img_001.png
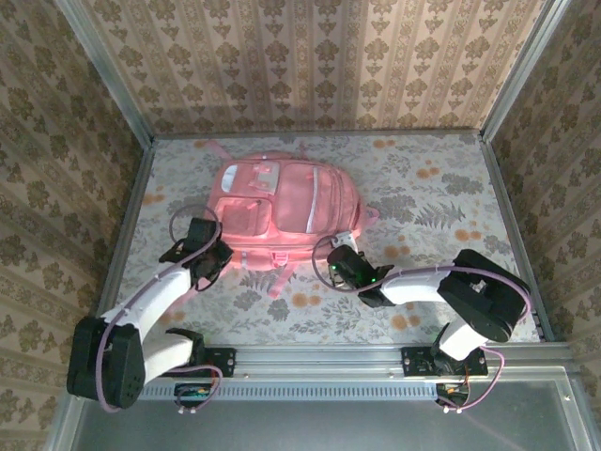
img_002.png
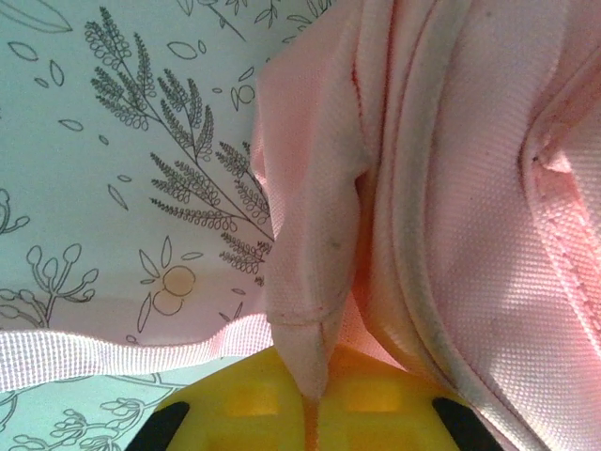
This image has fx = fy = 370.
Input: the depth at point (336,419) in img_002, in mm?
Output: 60 mm
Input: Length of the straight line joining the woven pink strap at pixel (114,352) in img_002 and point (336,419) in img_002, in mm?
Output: 89 mm
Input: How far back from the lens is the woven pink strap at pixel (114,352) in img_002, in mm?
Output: 117 mm
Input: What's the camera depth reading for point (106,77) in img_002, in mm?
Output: 108 mm
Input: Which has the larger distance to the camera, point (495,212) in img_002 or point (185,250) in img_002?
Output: Point (185,250) in img_002
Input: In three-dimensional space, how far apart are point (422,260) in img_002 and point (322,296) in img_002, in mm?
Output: 24 mm
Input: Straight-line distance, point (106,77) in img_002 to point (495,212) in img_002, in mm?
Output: 114 mm
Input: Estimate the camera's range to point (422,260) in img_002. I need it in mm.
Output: 80 mm
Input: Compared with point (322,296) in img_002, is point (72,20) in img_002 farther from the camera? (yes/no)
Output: Yes
